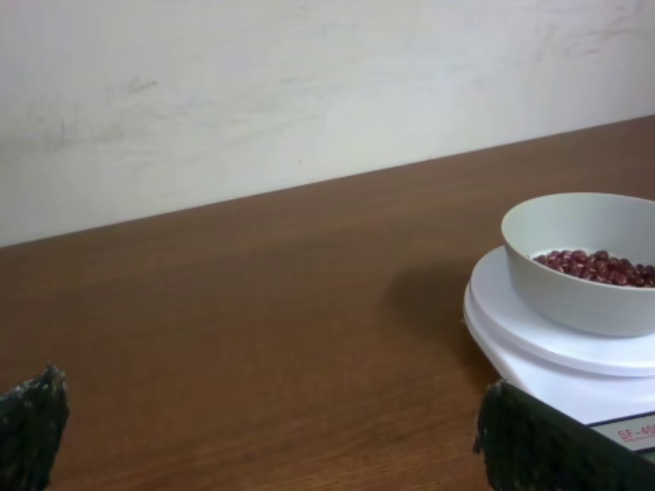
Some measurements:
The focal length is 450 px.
lateral gap from the jaws to the scale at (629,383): 0.20 m to the right
range to the bowl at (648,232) from gripper tips: 0.33 m
the scale forward distance from tips along the gripper's axis: 0.12 m
